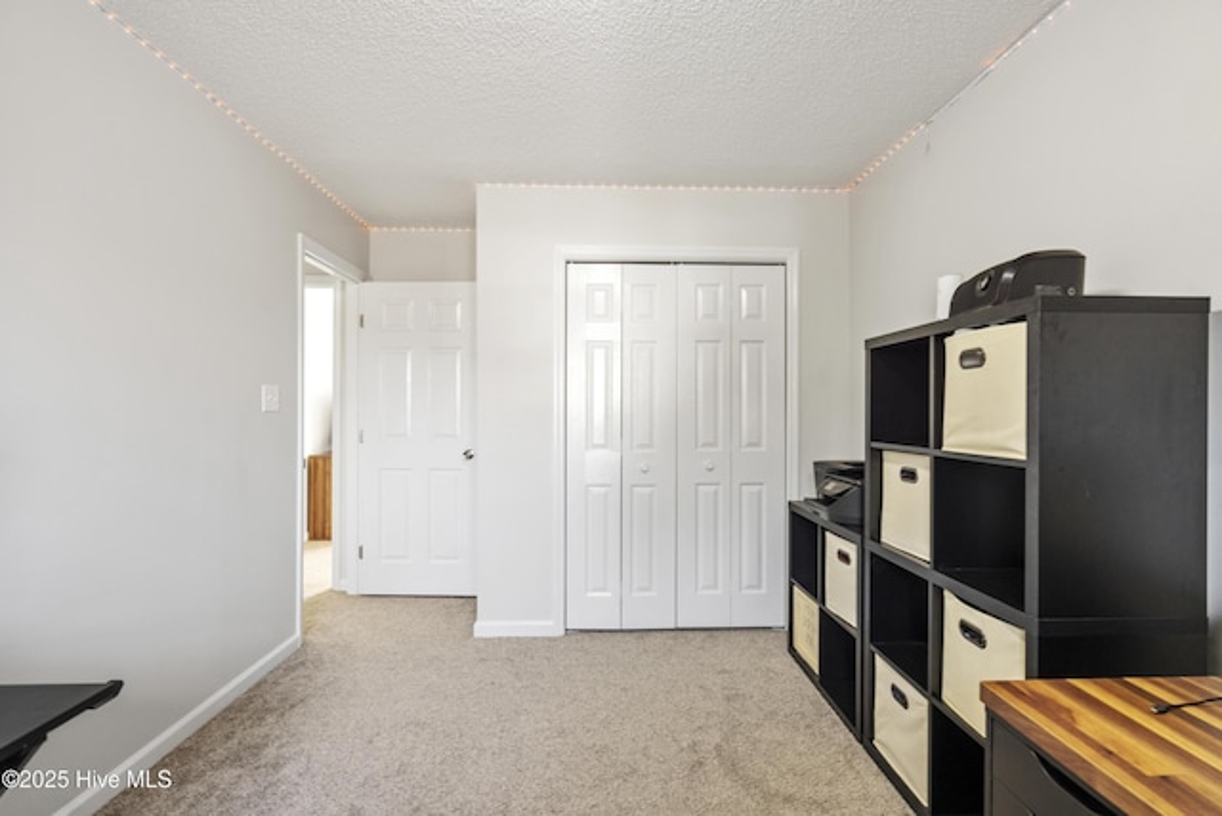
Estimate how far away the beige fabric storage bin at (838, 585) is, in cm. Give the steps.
Edge pixels: (827, 531), (857, 628)
True span ≈ 40.2 cm
Span in the image = √((857 − 827)² + (628 − 531)²) = 102 px
Focal length ≈ 560 px
Depth = focal length × true span ÷ span in the image = 560 × 40.2 ÷ 102 = 220.7 cm
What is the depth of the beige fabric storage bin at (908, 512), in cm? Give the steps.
Edge pixels: (905, 452), (905, 554)
True span ≈ 32.3 cm
Span in the image = 554 − 452 = 102 px
Depth = focal length × true span ÷ span in the image = 560 × 32.3 ÷ 102 = 177.3 cm
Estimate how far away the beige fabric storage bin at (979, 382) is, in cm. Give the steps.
Edge pixels: (986, 326), (985, 456)
True span ≈ 31.9 cm
Span in the image = √((986 − 985)² + (456 − 326)²) = 130 px
Depth = focal length × true span ÷ span in the image = 560 × 31.9 ÷ 130 = 137.4 cm
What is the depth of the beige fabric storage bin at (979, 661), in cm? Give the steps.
Edge pixels: (946, 589), (983, 735)
True span ≈ 38.7 cm
Span in the image = √((983 − 946)² + (735 − 589)²) = 151 px
Depth = focal length × true span ÷ span in the image = 560 × 38.7 ÷ 151 = 143.5 cm
